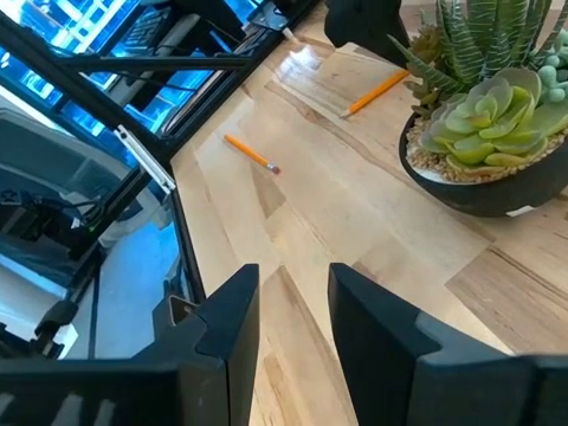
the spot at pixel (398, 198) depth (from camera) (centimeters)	31.7
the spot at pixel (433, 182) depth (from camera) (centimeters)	23.1
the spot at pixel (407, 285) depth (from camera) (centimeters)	27.0
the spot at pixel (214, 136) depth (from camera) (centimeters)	63.8
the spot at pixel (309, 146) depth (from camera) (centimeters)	44.1
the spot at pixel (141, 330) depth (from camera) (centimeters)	209.9
